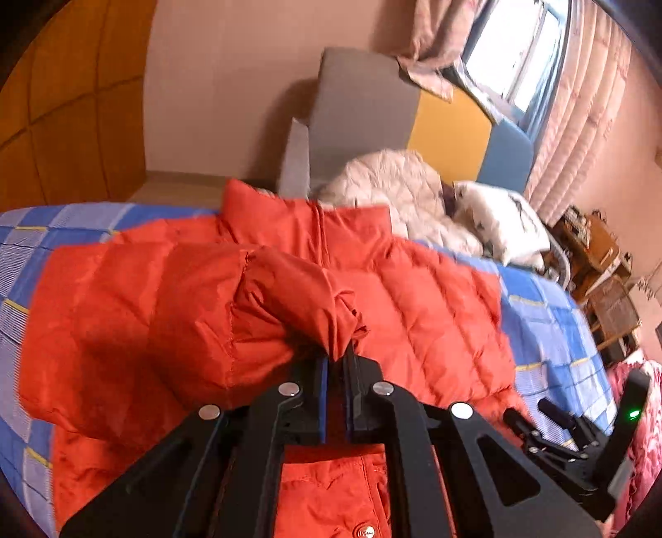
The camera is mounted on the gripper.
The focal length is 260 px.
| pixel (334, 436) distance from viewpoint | 3.6 in. |
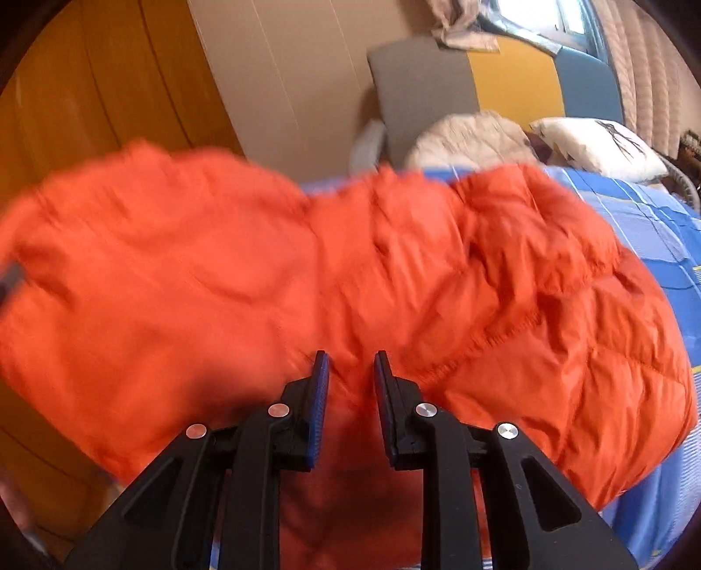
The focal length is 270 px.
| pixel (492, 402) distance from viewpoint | 4.3 in. |
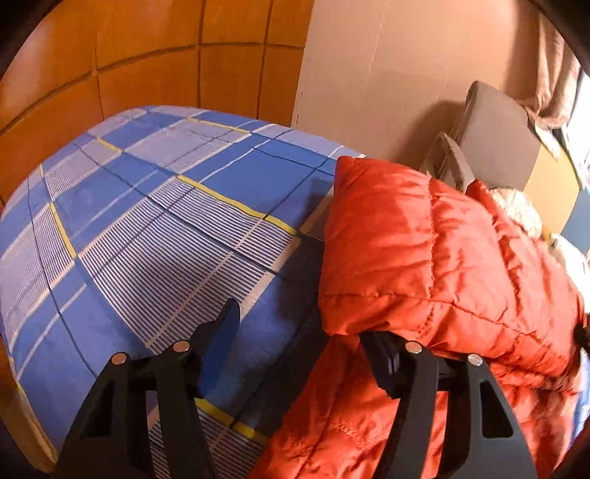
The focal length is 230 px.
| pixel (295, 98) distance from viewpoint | 49.2 in. |
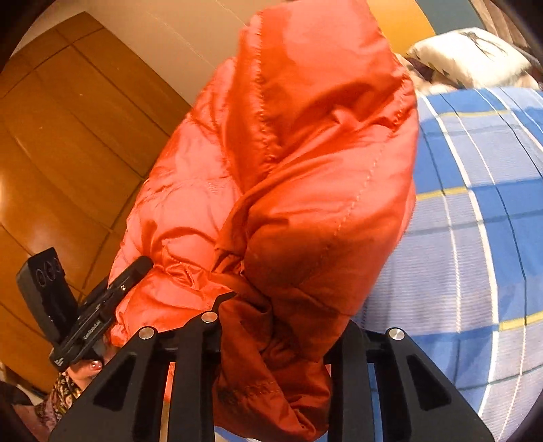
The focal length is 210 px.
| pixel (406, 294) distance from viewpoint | 6.0 in. |
